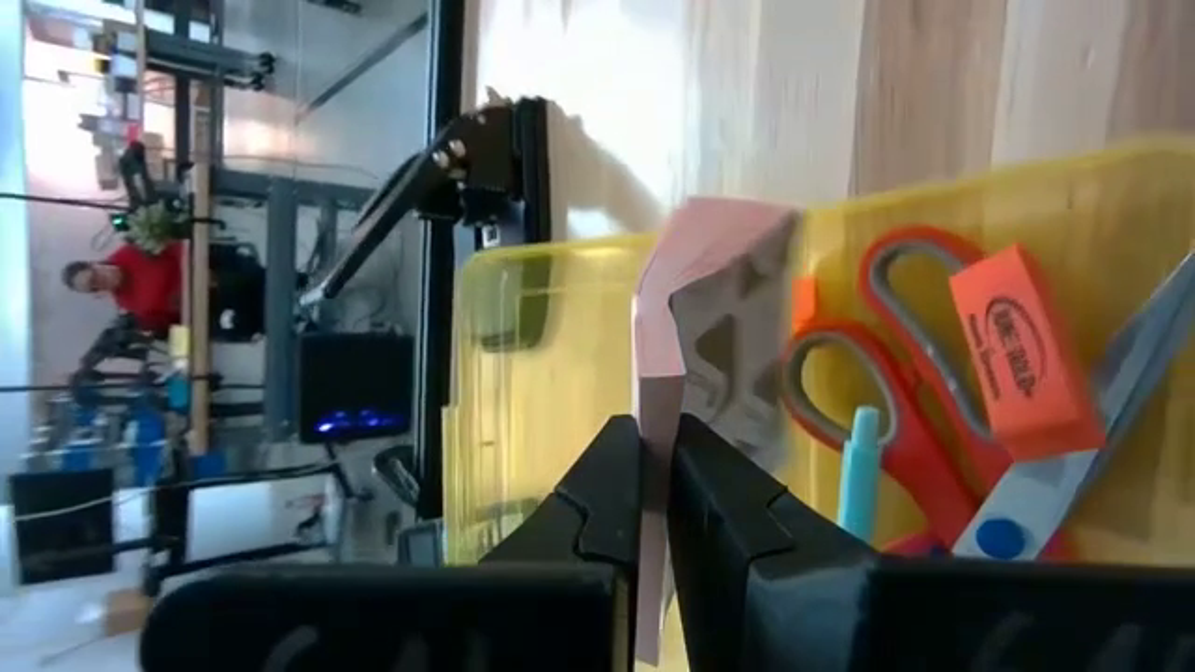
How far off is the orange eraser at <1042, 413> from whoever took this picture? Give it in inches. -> 5.7 inches from the camera.
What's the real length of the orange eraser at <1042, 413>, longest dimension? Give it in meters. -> Roughly 0.051 meters at its longest.
